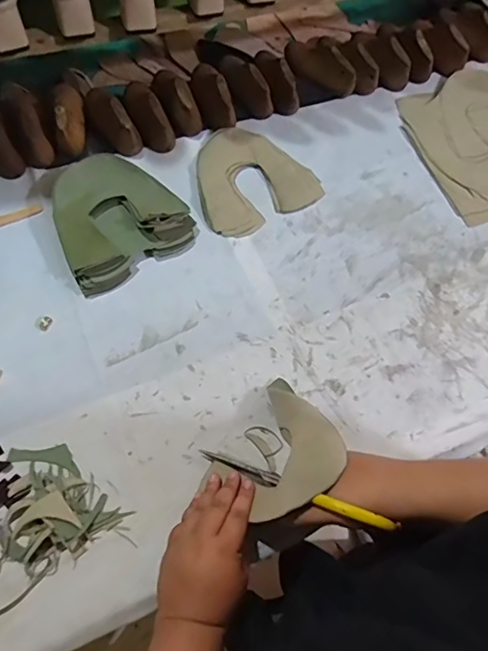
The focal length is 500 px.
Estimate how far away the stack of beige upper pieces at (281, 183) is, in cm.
72.7
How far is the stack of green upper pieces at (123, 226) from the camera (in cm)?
66.8
